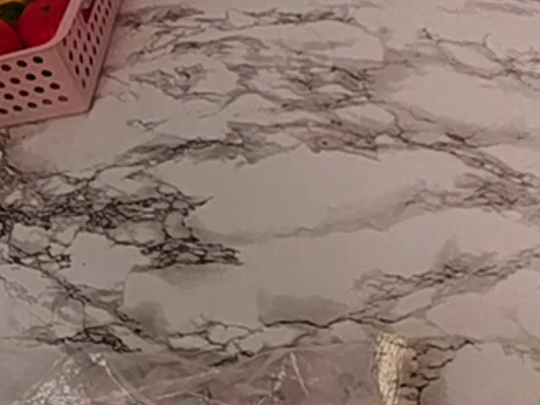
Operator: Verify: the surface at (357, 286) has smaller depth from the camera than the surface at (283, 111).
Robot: Yep.
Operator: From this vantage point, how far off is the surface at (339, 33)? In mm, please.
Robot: 479 millimeters.
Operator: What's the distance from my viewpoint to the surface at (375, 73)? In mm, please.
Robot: 443 millimeters.
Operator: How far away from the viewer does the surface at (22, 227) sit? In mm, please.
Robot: 405 millimeters.
